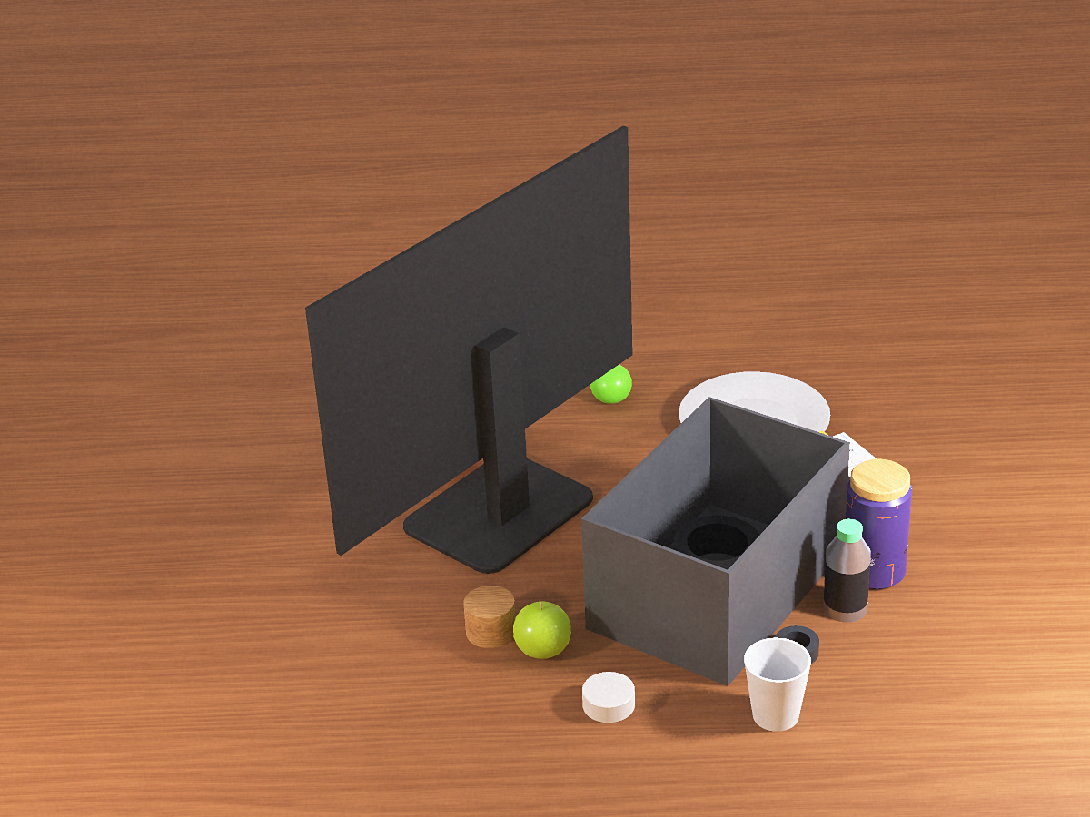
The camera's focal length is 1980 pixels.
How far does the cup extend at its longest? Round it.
I'd guess 0.1 m.
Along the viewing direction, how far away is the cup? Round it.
Close to 2.2 m.
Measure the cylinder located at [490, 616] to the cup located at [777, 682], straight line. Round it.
Just about 0.4 m.
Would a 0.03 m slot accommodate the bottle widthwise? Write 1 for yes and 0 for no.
0
